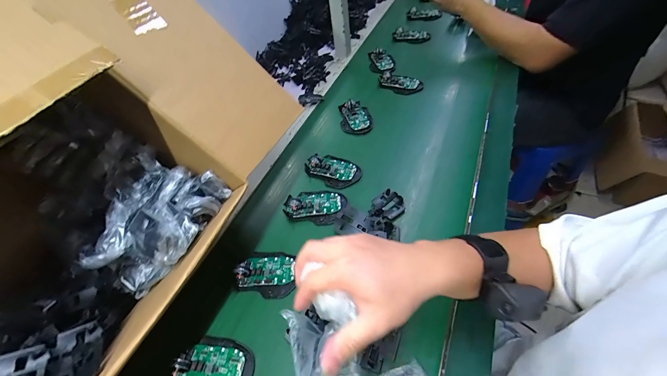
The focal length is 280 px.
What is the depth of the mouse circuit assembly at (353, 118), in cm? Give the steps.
Opposite edges: (350, 98), (350, 134)
Actual size ≈ 8.3 cm
Size in pixels = 134 − 98 = 36 px
Distance = focal length × actual size / size in pixels = 280 × 8.3 / 36 = 64.6 cm
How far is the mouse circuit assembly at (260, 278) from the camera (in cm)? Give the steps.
Opposite edges: (233, 272), (294, 272)
Actual size ≈ 9.6 cm
Size in pixels = 294 − 233 = 61 px
Distance = focal length × actual size / size in pixels = 280 × 9.6 / 61 = 44.1 cm
